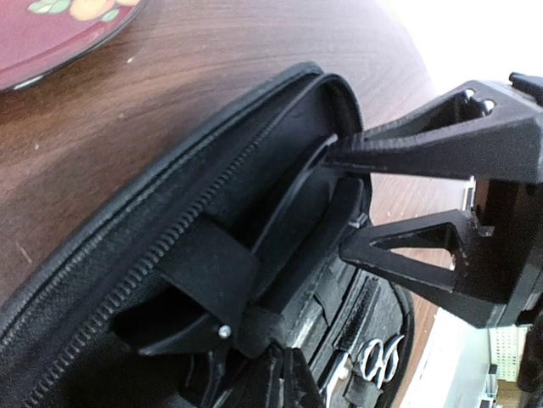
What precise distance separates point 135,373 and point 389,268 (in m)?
0.103

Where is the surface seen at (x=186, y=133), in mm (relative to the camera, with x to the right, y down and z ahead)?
(-40, -34, 116)

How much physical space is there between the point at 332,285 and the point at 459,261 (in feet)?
0.209

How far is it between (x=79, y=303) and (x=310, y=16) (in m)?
0.255

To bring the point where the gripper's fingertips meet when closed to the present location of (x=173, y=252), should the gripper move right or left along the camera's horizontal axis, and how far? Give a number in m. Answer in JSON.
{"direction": "left", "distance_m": 0.024}

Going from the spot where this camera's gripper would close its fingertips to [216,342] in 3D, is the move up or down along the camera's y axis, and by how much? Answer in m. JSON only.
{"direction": "up", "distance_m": 0.022}

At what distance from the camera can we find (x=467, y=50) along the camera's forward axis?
0.459 meters

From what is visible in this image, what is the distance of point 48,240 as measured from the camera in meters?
0.074

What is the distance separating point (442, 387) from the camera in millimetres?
281

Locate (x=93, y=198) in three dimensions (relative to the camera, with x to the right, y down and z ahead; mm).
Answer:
(-66, -5, 87)

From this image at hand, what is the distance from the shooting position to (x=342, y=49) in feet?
0.753

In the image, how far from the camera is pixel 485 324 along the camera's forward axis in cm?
9.2

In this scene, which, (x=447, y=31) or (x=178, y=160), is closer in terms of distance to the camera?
(x=178, y=160)

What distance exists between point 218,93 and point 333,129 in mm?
59

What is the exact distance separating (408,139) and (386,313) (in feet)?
0.436

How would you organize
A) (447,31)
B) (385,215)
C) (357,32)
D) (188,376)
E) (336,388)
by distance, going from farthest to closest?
1. (447,31)
2. (357,32)
3. (385,215)
4. (336,388)
5. (188,376)

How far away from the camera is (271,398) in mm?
65

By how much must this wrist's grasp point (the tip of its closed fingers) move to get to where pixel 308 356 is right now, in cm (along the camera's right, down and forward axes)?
(1.3, 1.8, 3.5)

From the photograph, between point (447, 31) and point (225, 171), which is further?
point (447, 31)

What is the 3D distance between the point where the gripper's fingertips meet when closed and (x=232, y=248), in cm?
5.3

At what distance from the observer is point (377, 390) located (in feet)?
0.515

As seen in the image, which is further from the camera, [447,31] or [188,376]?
[447,31]

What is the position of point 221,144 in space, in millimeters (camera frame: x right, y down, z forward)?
(-15, -18, 73)

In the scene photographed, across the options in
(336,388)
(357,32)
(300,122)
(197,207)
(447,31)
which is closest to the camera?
(197,207)

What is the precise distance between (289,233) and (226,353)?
5.0 cm

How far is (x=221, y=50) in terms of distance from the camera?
5.36 inches

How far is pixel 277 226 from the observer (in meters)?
0.101
